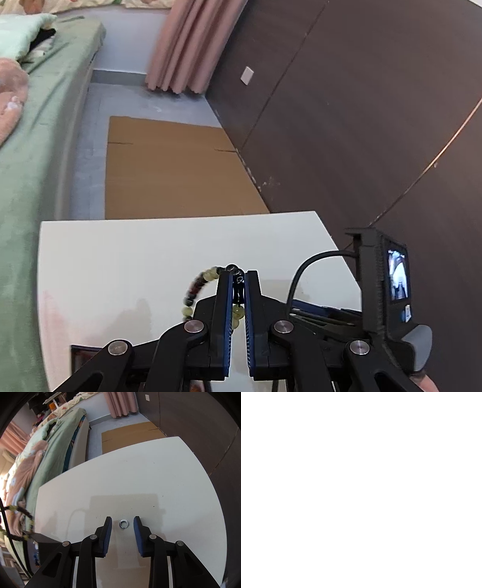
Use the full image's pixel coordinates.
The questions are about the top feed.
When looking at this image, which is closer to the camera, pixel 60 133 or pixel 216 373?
pixel 216 373

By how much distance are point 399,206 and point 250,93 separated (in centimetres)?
93.2

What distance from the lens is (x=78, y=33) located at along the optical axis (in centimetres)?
68.3

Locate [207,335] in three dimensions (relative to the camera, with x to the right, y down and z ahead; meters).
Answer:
(-0.011, 0.048, 0.075)

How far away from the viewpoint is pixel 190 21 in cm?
112.1

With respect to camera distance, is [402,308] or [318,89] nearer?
[402,308]

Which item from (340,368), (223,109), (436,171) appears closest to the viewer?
(340,368)

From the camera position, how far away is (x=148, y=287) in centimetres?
23.0

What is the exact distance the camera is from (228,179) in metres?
1.14

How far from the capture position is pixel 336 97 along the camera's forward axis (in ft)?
2.57

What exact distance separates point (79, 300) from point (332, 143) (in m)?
0.84

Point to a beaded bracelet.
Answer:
[200,284]

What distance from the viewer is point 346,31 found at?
28.09 inches

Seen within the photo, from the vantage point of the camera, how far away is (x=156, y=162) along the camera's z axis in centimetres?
101.9

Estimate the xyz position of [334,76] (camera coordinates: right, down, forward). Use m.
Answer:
(0.341, -0.444, 0.789)

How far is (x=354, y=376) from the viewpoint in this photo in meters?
0.05

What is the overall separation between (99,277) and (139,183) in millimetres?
740

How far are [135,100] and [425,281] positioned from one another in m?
1.61
